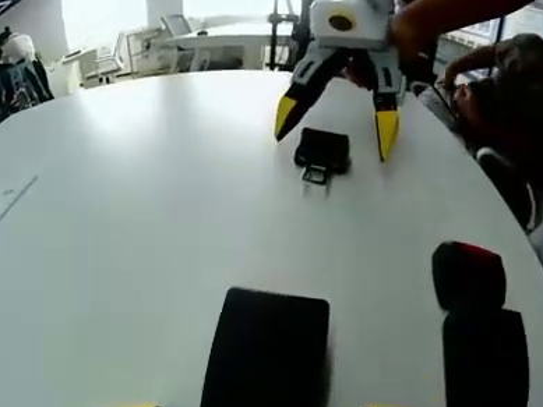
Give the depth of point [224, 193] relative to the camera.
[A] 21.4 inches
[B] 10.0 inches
[B] 10.0 inches
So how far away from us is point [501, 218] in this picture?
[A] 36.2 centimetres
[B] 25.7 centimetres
[B] 25.7 centimetres
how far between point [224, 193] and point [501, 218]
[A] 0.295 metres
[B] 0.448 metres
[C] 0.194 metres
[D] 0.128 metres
[A] 0.295 metres
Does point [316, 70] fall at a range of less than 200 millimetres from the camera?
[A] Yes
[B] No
[B] No
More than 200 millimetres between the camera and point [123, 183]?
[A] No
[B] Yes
[B] Yes
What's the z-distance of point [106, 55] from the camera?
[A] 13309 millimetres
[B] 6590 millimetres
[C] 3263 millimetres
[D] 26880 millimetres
[C] 3263 millimetres
